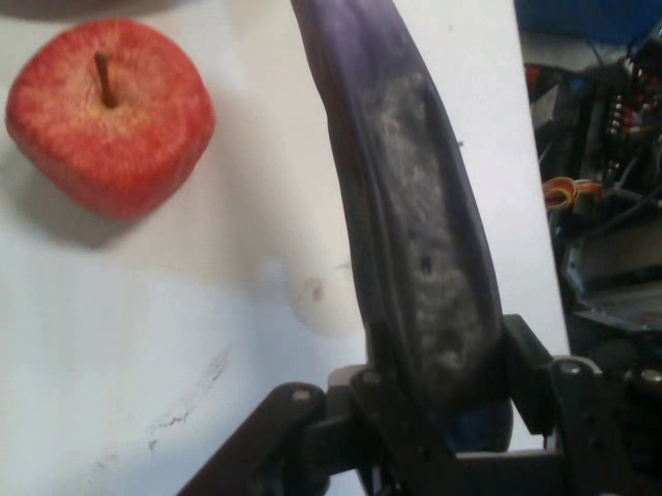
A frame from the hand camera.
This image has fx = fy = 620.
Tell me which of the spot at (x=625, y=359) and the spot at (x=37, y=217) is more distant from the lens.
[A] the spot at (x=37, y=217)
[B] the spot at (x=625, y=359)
[B]
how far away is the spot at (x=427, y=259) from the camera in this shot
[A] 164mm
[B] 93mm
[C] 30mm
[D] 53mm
[A]
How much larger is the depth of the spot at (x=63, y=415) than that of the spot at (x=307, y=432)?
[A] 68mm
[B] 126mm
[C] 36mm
[B]
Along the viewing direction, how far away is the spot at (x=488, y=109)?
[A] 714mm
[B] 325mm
[B]
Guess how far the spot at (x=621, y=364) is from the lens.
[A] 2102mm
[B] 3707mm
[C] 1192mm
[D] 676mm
[D]
